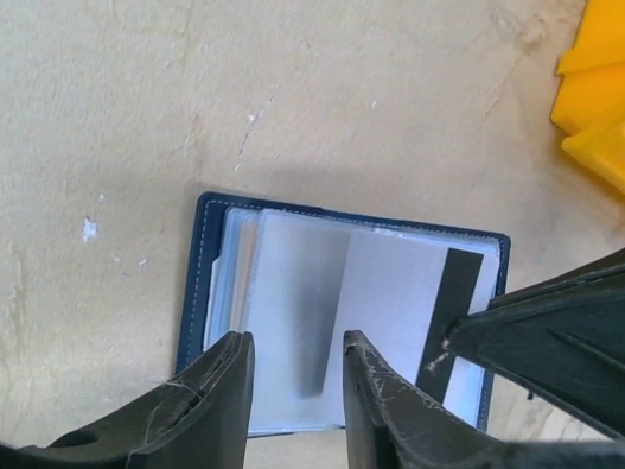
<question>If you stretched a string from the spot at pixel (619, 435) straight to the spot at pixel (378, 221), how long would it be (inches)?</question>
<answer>5.1 in</answer>
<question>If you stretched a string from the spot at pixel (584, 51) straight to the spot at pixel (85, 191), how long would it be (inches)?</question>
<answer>10.9 in</answer>
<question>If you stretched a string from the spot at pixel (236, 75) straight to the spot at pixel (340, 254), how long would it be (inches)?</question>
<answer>3.4 in</answer>
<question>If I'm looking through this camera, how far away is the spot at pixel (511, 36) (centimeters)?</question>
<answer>28.9 cm</answer>
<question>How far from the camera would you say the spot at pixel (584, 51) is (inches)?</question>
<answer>11.5 in</answer>
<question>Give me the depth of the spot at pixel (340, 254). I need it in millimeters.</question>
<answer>223 mm</answer>
